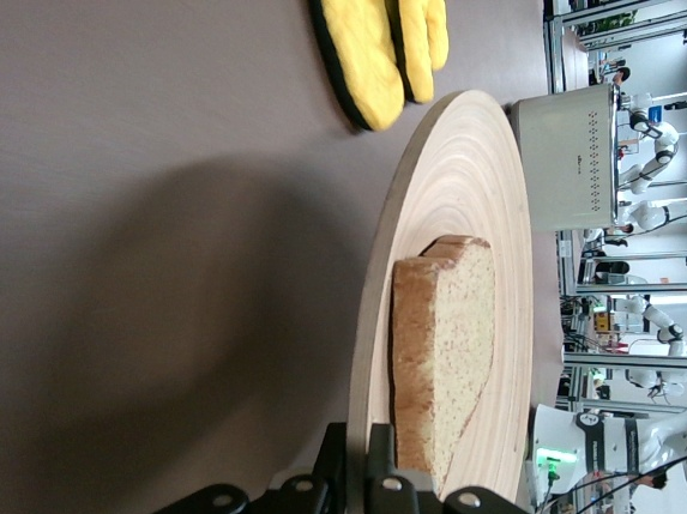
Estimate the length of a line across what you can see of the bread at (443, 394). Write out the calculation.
Real span: about 12.0 cm
Edge pixels: (443, 236), (443, 482)
Span in pixels = 482 - 236 = 246 px
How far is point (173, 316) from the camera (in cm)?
20.3
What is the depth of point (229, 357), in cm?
23.3
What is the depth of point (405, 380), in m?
0.19
